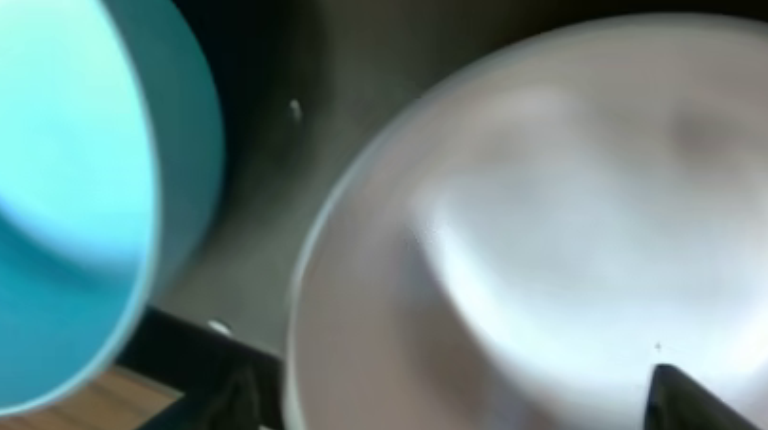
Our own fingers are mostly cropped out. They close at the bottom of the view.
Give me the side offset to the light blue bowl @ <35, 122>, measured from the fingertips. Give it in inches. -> 4.4 in left, approximately.
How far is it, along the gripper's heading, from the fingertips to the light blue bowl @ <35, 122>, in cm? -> About 8.8 cm.
